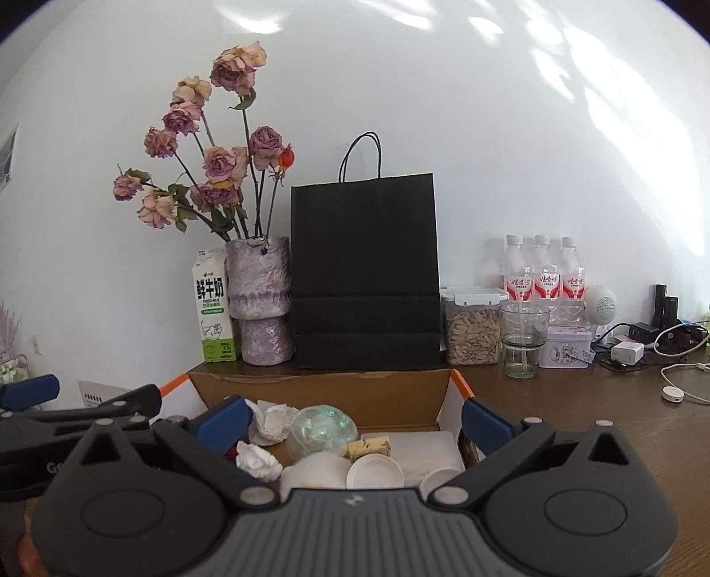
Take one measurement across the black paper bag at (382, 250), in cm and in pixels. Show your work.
Real size ≈ 24.6 cm
Endpoints: (292, 251), (436, 250)
Size in pixels = √((436 − 292)² + (251 − 250)²) = 144 px
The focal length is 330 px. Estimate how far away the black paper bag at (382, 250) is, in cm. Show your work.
Depth = focal length × real size ÷ size in pixels = 330 × 24.6 ÷ 144 = 56.4 cm
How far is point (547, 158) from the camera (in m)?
0.535
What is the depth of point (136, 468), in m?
0.054
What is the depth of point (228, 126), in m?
0.631
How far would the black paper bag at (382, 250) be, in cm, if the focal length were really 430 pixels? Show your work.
Depth = focal length × real size ÷ size in pixels = 430 × 24.6 ÷ 144 = 73.5 cm
